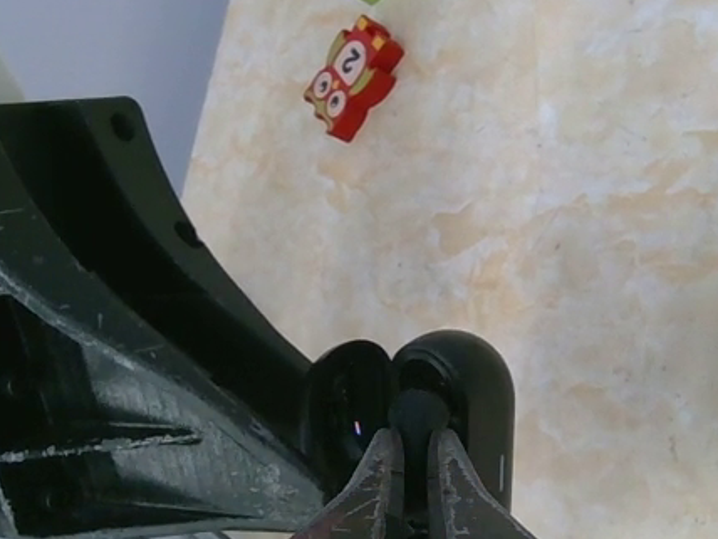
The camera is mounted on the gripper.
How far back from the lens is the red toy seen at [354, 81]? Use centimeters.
45.9 cm.
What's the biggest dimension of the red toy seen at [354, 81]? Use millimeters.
69 mm.
